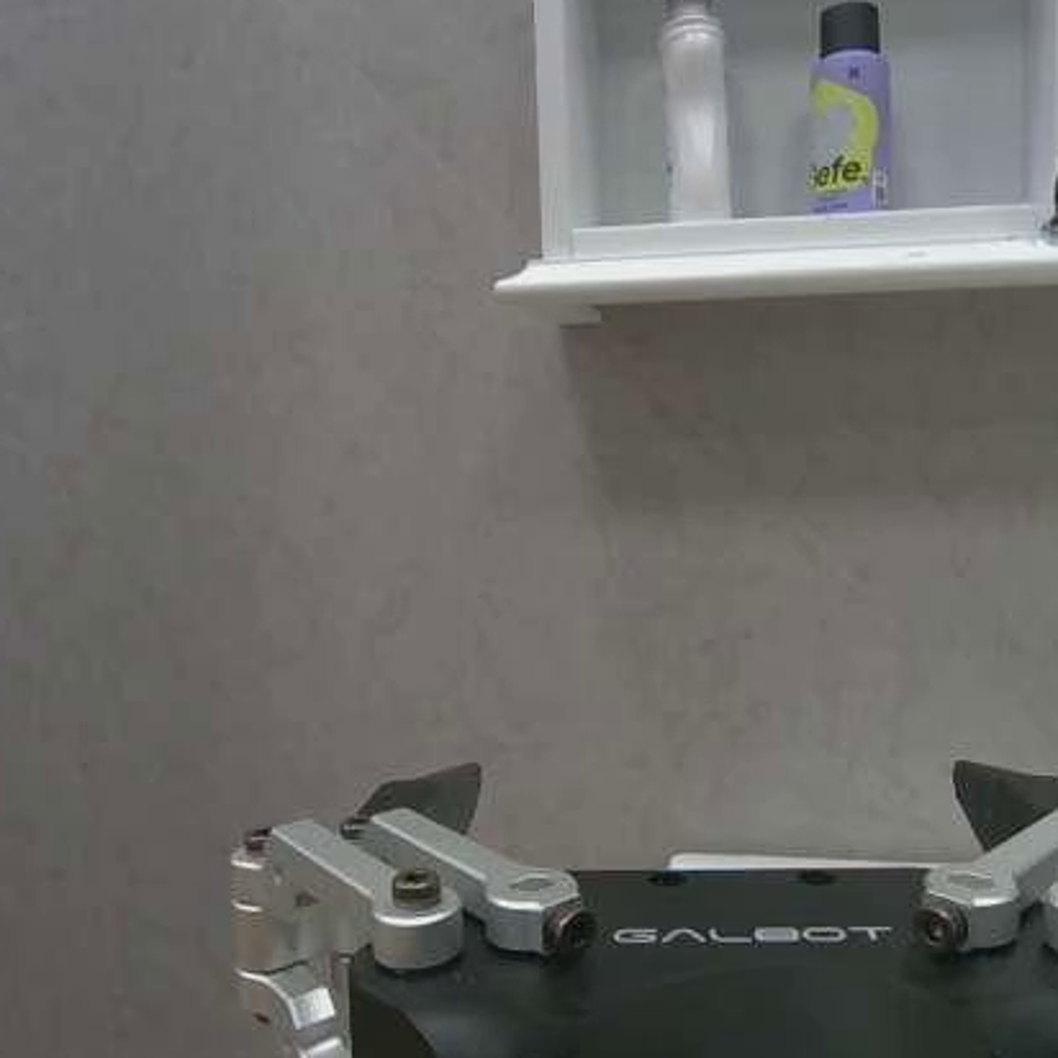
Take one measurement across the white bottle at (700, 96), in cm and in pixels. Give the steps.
Actual size ≈ 3.4 cm
Edges: (664, 98), (726, 95)
Size in the image = √((726 - 664)² + (98 - 95)²) = 62 px
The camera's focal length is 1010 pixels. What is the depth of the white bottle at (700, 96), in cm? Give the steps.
Distance from the camera = focal length · actual size / size in the image = 1010 · 3.4 / 62 = 55.4 cm
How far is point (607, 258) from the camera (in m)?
0.564
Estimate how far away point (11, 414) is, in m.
0.703
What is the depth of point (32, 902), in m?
0.755
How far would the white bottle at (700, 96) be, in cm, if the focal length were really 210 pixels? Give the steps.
Distance from the camera = focal length · actual size / size in the image = 210 · 3.4 / 62 = 11.5 cm
